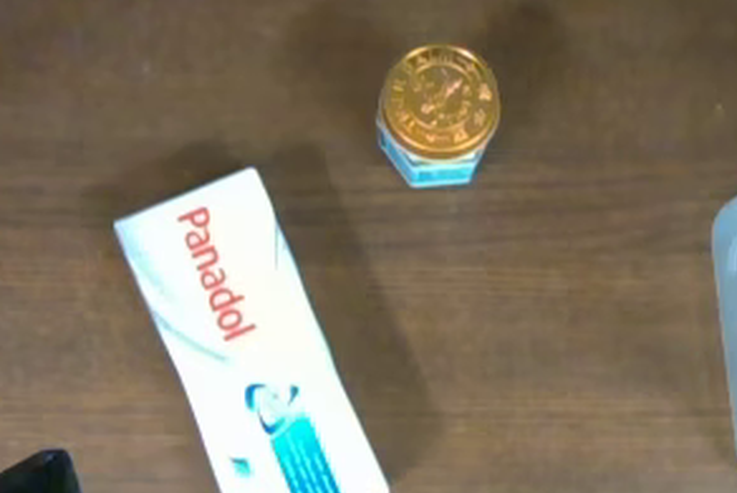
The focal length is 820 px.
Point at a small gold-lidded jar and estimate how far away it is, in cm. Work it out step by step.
Location: (440, 94)
Opposite edges: (377, 116), (498, 116)
Size in the image = 498 − 377 = 121 px
Actual size ≈ 4.0 cm
Depth = focal length × actual size ÷ size in the image = 820 × 4.0 ÷ 121 = 27.1 cm
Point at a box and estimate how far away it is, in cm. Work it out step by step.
Location: (299, 476)
Opposite edges: (188, 393), (324, 338)
Size in the image = √((324 − 188)² + (393 − 338)²) = 147 px
Actual size ≈ 4.6 cm
Depth = focal length × actual size ÷ size in the image = 820 × 4.6 ÷ 147 = 25.7 cm
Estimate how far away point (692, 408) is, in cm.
30.9
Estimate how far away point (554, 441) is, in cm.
30.1
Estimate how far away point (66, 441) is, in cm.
28.4
